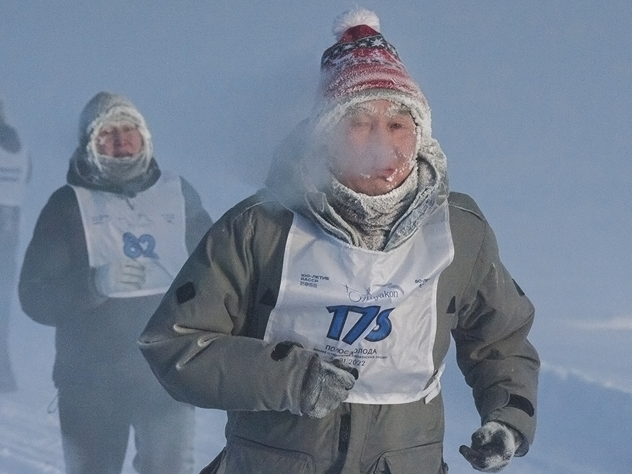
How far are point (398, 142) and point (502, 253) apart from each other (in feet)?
44.2

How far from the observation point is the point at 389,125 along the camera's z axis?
151 inches

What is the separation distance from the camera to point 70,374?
7080mm

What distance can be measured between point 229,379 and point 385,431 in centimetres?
38

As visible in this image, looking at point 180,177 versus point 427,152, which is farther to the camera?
point 180,177

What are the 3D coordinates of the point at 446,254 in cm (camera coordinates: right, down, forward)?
(25, 3, 381)

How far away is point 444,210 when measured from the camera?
12.8ft

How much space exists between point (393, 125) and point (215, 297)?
1.60 feet

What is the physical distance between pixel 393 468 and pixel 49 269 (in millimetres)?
3569

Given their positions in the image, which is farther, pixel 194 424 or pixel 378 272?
pixel 194 424

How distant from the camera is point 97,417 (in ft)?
23.2

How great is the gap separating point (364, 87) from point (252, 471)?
76cm

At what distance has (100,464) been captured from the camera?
7045 millimetres

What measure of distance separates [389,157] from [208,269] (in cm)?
40

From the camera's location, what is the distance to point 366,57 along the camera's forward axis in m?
4.03

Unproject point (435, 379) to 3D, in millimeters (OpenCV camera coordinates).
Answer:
(236, 282, 3981)

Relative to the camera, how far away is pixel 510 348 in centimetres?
413

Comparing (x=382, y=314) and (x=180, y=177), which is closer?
(x=382, y=314)

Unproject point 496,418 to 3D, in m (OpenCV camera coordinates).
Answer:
(0.35, 0.35, 3.90)

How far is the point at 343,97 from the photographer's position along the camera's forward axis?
3.85 meters

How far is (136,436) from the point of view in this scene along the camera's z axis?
726cm
